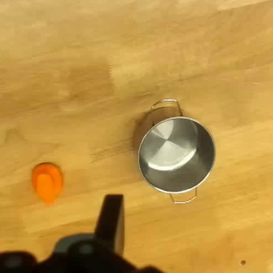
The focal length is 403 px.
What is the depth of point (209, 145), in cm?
49.4
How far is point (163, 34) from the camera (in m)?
0.49
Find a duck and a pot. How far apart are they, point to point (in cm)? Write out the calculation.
Duck: pixel (47, 182), depth ≈ 49.4 cm
Pot: pixel (177, 157), depth ≈ 54.1 cm
Gap across the image ≈ 16.5 cm
Depth gap = 54.1 - 49.4 = 4.7 cm
Straight-line distance = sqrt(gap across the image^2 + depth gap^2) = sqrt(16.5^2 + 4.7^2) = 17.2 cm
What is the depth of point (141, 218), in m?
0.57
